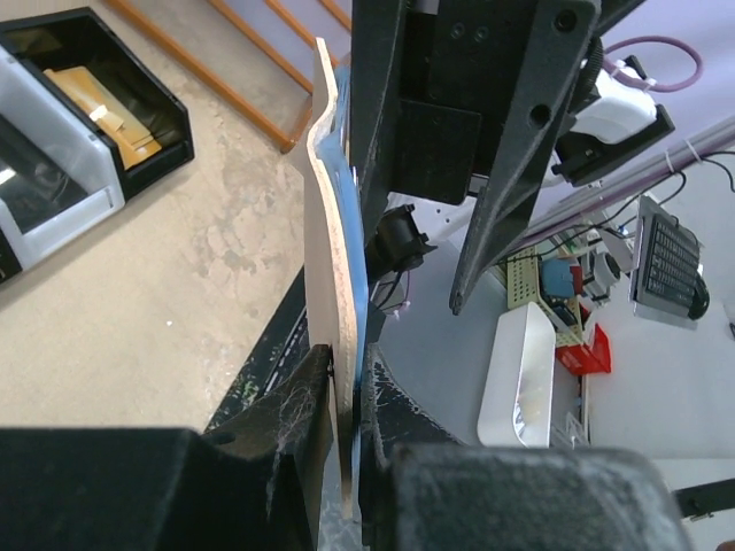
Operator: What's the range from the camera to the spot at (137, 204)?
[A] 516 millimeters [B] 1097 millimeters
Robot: A
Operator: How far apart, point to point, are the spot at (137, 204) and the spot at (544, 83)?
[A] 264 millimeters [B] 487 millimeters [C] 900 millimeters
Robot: B
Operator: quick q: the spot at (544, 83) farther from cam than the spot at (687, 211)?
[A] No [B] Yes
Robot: A
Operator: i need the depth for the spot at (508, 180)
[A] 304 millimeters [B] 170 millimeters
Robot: B
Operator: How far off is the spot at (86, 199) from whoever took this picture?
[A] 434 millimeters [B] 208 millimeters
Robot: A
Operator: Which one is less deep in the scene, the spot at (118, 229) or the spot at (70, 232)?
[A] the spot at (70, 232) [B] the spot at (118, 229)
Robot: A
